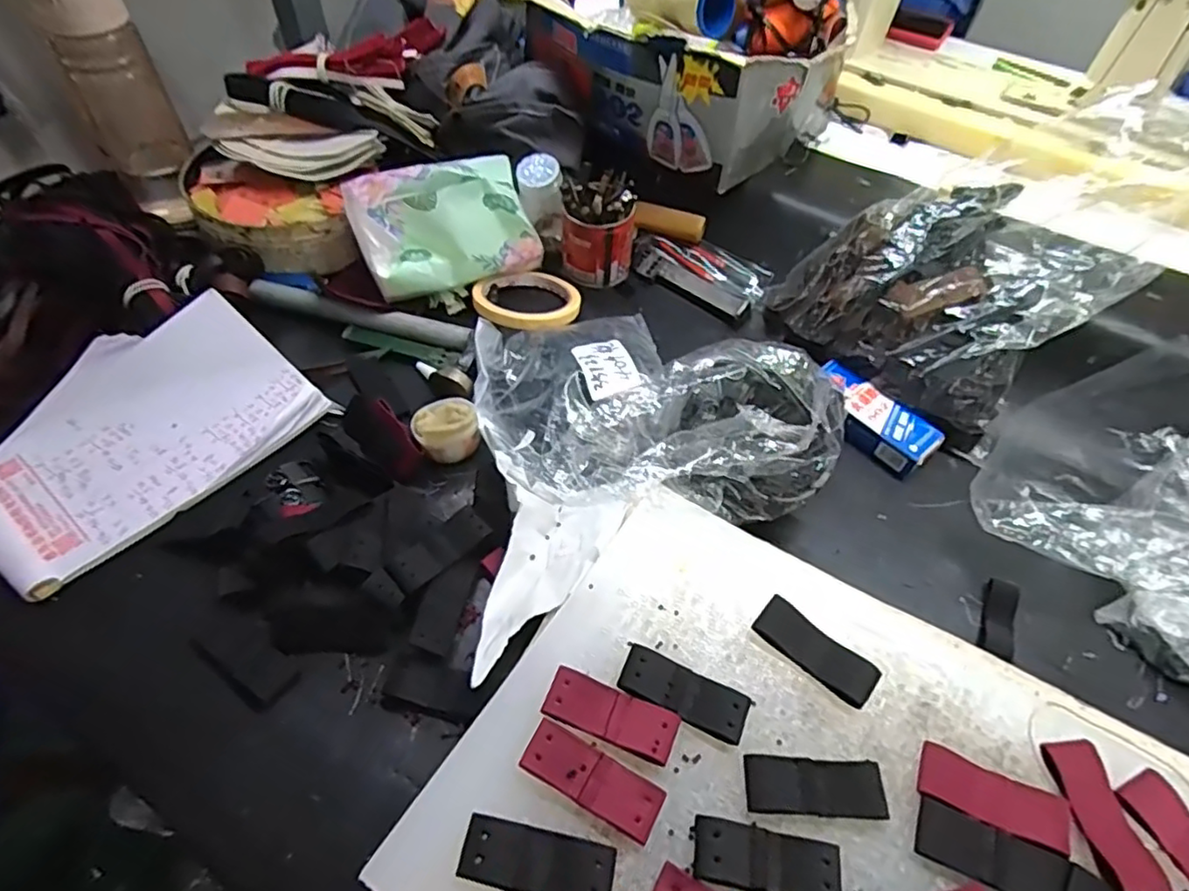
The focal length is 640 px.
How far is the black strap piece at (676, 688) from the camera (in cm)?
33.3
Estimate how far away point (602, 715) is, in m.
0.319
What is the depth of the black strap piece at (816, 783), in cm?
31.0
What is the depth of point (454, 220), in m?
0.516
